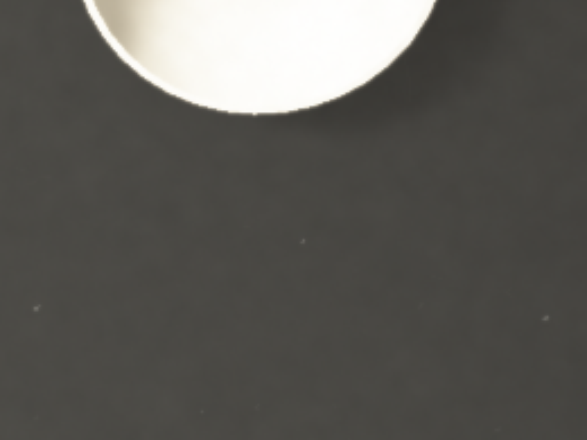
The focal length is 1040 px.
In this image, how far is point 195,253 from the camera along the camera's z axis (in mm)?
518

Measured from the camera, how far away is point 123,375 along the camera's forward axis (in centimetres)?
57.3

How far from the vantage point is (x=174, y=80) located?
0.412m

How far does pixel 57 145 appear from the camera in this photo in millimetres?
473

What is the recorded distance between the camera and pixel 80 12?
0.431 m

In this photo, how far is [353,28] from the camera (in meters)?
0.419

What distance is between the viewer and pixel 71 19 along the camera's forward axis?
0.433 m
